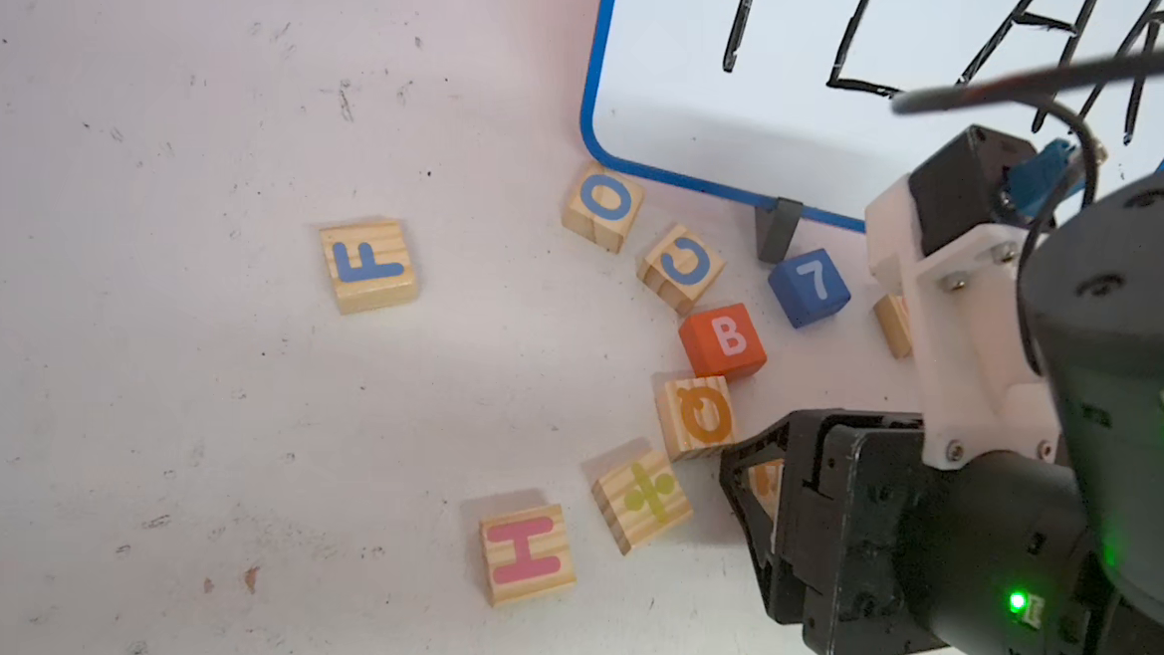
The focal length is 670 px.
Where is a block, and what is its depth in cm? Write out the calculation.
Location: (526, 540)
Opposite edges: (517, 512), (534, 596)
Apparent size = √((534 - 517)² + (596 - 512)²) = 86 px
Physical size ≈ 2.9 cm
Depth = focal length · physical size / apparent size = 670 · 2.9 / 86 = 22.6 cm
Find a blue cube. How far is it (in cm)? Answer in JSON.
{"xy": [811, 291], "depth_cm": 32.4}
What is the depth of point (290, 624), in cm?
22.1
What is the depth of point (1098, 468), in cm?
12.1
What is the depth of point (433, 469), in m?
0.253
